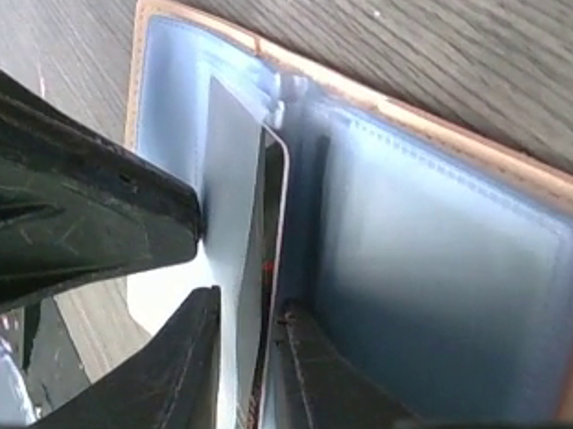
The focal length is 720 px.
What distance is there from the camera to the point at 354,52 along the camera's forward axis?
0.436 feet

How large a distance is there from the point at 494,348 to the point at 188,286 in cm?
10.3

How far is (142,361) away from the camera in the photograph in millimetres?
101

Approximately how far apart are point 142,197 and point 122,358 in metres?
0.125

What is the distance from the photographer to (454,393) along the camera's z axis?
11.5cm

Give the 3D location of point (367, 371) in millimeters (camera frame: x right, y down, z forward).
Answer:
(15, 29, 133)

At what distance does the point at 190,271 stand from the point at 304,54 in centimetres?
7.1

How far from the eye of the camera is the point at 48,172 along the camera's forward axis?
154 millimetres

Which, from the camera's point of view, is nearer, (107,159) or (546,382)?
(546,382)

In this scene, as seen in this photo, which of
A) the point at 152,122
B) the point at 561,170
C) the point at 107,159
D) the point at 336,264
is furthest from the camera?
the point at 152,122

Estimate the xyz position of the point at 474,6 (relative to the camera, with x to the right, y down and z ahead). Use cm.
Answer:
(2.8, -3.1, 10.8)

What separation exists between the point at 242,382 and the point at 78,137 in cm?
6.7

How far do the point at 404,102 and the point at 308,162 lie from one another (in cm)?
2.5

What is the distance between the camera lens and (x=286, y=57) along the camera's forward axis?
15.1 centimetres

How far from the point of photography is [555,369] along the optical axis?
10.0 centimetres

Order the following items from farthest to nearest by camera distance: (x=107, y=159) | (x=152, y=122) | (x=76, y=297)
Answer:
(x=76, y=297) → (x=152, y=122) → (x=107, y=159)

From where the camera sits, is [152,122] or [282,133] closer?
[282,133]

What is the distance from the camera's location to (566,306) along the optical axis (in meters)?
0.098

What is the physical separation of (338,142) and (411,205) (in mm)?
22

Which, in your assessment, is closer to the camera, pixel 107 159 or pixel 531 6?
pixel 531 6

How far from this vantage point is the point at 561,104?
0.098 meters

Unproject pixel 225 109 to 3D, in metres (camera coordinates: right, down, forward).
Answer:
(-0.014, -0.024, 0.166)

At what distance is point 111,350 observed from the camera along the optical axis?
287 millimetres
